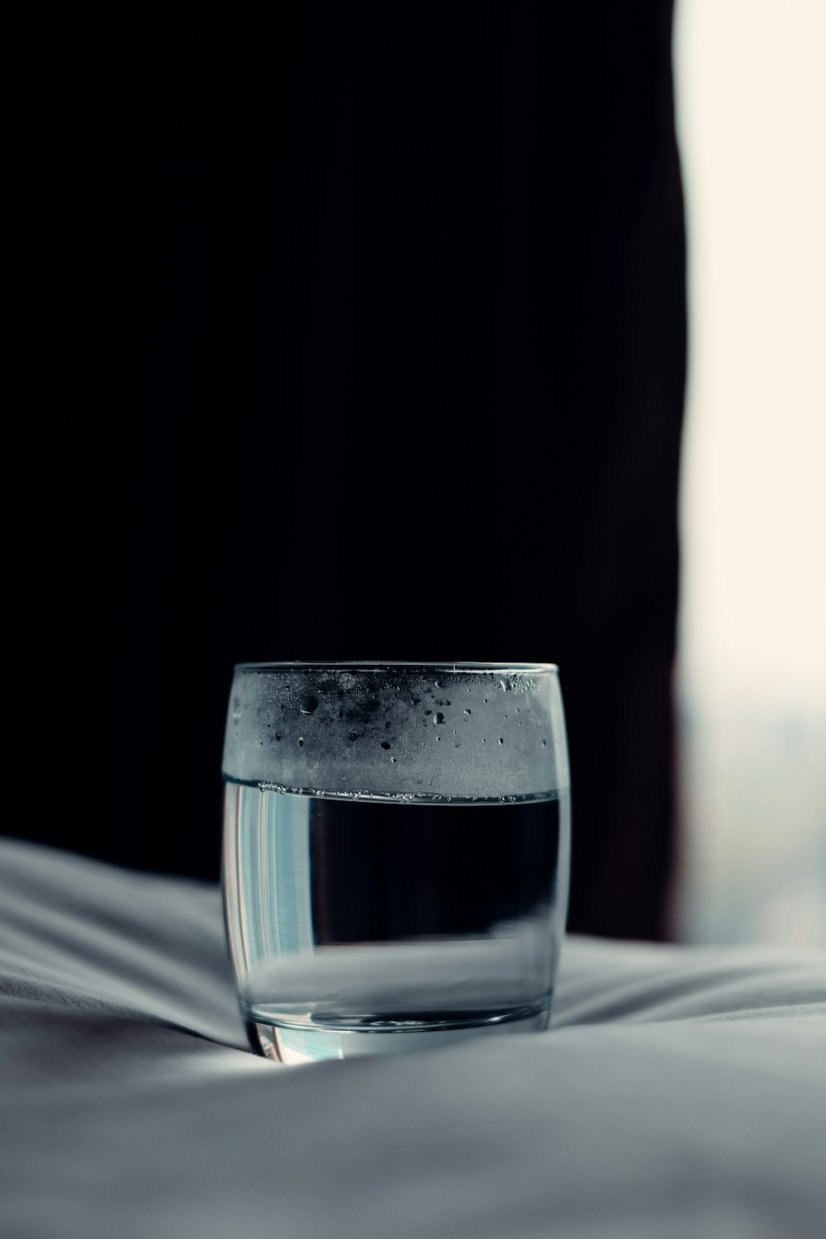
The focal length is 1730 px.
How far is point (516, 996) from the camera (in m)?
0.40
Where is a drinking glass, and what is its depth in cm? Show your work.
Pixel: (394, 852)
Edge pixels: (368, 1053), (416, 663)
Apparent size = sqrt((416 - 368)^2 + (1053 - 663)^2) = 393 px
True size ≈ 8.9 cm
Distance = focal length * true size / apparent size = 1730 * 8.9 / 393 = 39.2 cm
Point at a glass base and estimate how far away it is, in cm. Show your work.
Pixel: (384, 1035)
Edge pixels: (253, 1045), (548, 1020)
Apparent size = sqrt((548 - 253)^2 + (1045 - 1020)^2) = 296 px
True size ≈ 6.7 cm
Distance = focal length * true size / apparent size = 1730 * 6.7 / 296 = 39.2 cm
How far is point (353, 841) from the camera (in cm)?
38.7
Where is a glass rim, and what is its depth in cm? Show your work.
Pixel: (405, 666)
Edge pixels: (234, 666), (558, 669)
Apparent size = sqrt((558 - 234)^2 + (669 - 666)^2) = 324 px
True size ≈ 7.4 cm
Distance = focal length * true size / apparent size = 1730 * 7.4 / 324 = 39.5 cm
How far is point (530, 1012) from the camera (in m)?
0.41
